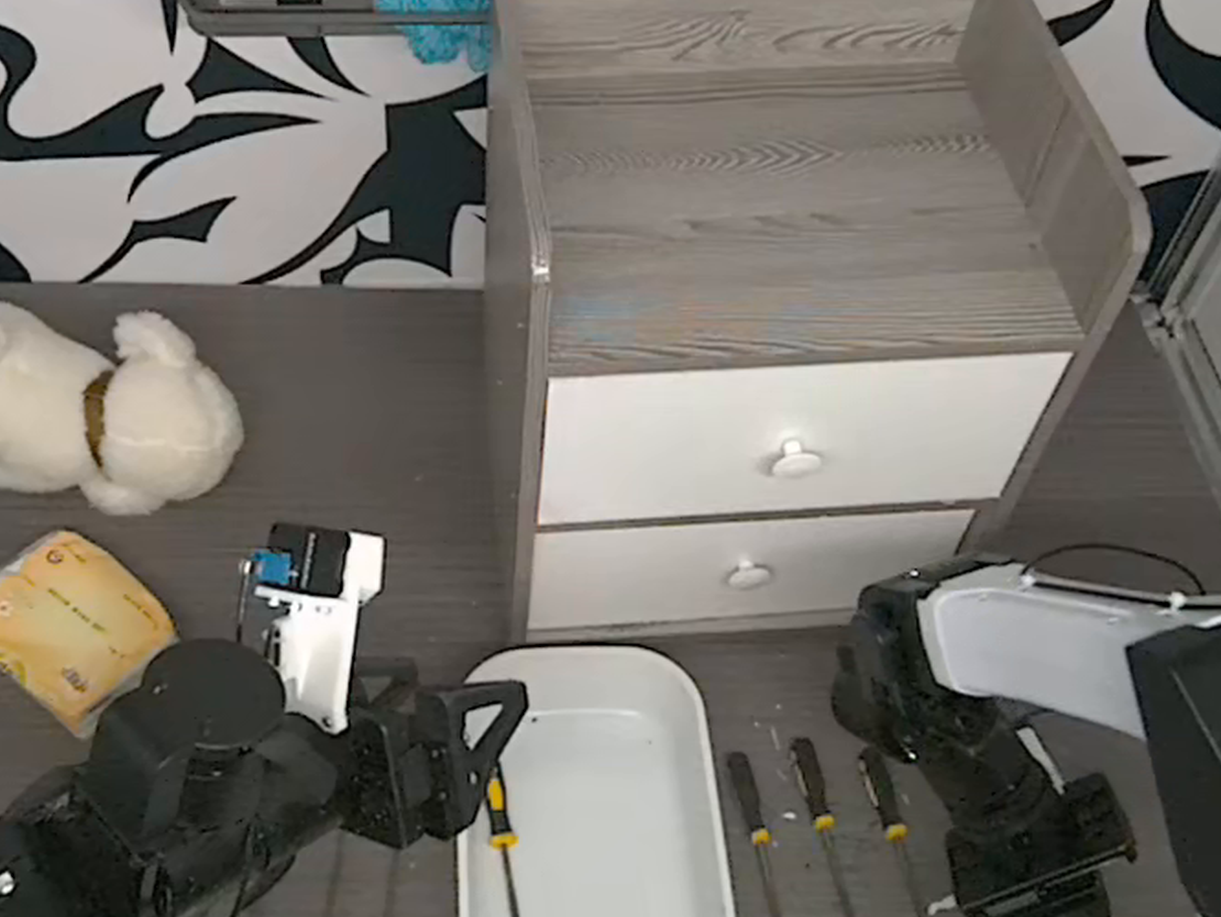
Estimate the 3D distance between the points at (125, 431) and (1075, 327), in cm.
64.8
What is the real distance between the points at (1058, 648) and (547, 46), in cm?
48.4
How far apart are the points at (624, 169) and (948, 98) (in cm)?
23.1
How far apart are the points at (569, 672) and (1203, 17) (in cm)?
70.4
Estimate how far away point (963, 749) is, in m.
0.75
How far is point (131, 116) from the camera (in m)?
1.13
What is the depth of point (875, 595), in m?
0.76
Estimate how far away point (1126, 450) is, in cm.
114.5
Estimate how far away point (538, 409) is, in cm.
77.7
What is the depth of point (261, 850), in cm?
58.9
